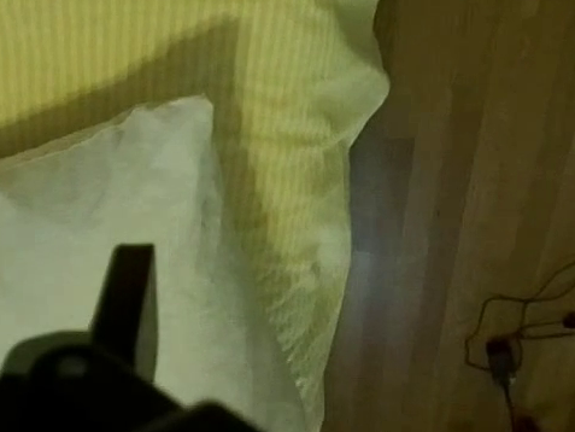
- How much distance lies between pixel (x=514, y=215) and pixel (x=474, y=369), point to point in m?
- 0.5 metres
- How much distance lies between pixel (x=469, y=284) and pixel (x=553, y=62), point to point in m?
- 0.5 metres
- How much distance lies between pixel (x=342, y=209) and pixel (x=524, y=193), point to point in m?
- 1.0 metres
- So how much further back is pixel (x=474, y=369) than pixel (x=514, y=215), then in m?
- 0.3 metres
- How far is pixel (x=553, y=62) from where the picture was taken in m?
- 1.5 metres
- Quick one: depth of pixel (x=394, y=274) in m?
- 1.8 metres
- Which has more distance from the camera: pixel (x=524, y=193) or pixel (x=342, y=209)?
- Pixel (x=524, y=193)
